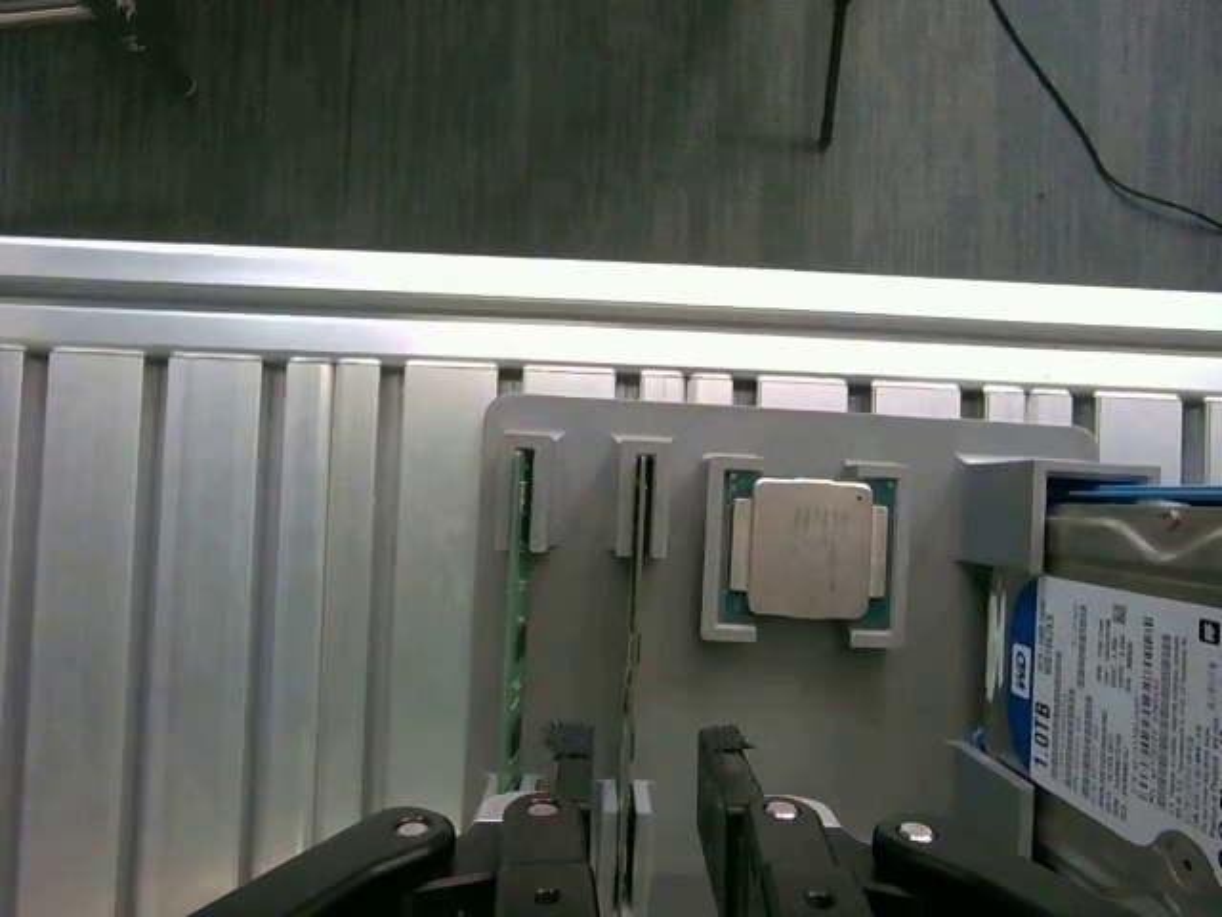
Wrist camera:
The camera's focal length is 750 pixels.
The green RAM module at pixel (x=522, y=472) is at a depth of 22.3 centimeters.
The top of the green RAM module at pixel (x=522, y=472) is 2.8 centimeters above the table.
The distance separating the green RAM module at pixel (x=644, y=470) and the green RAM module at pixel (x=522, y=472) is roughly 3.6 centimeters.
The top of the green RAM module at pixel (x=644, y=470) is 3.0 centimeters above the table.
